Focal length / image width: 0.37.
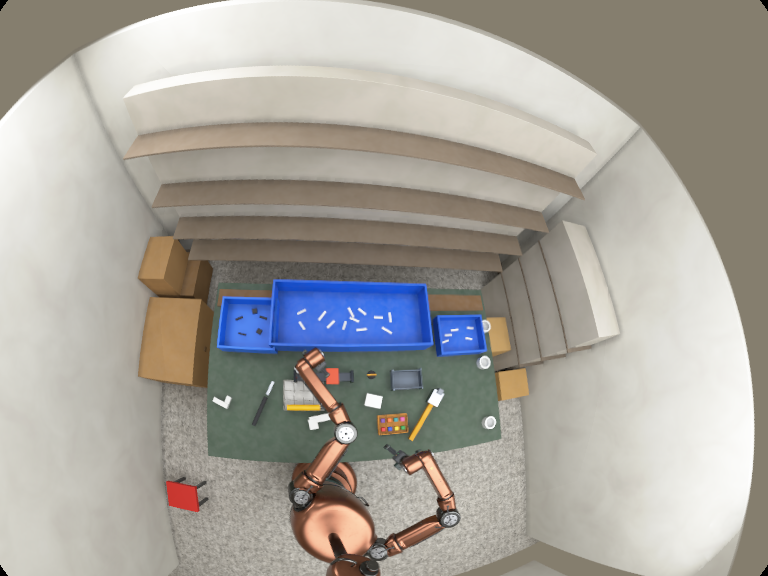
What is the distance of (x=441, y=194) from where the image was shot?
166.9cm

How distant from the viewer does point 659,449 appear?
3.290 ft

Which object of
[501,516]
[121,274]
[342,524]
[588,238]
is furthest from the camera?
[501,516]

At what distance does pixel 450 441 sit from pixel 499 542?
1.818 meters

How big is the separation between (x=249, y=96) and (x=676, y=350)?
8.752 ft

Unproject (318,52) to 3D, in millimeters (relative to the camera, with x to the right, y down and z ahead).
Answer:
(-301, -1081, 973)

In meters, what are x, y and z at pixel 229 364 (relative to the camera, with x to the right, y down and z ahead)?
(-0.936, 0.464, 1.515)

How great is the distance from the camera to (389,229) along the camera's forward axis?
6.257 ft

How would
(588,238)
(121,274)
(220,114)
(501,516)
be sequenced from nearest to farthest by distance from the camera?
(220,114)
(121,274)
(588,238)
(501,516)

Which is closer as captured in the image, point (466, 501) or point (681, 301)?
point (681, 301)

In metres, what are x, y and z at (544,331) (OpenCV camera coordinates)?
(1.272, 0.345, 2.000)

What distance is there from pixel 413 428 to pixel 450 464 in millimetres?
1064

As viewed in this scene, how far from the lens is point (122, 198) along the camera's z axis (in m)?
1.332

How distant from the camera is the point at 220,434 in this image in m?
1.334

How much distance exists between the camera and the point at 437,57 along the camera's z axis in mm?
1030

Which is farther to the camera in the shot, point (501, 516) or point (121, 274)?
point (501, 516)

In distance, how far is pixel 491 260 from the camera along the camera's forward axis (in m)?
2.387

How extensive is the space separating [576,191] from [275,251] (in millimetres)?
2106

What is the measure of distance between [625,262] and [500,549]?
2945 millimetres

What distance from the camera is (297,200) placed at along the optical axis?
1.431 metres

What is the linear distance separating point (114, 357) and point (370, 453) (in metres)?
1.854

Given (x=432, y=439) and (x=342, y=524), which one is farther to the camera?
(x=432, y=439)

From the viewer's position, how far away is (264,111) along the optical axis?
104.1cm
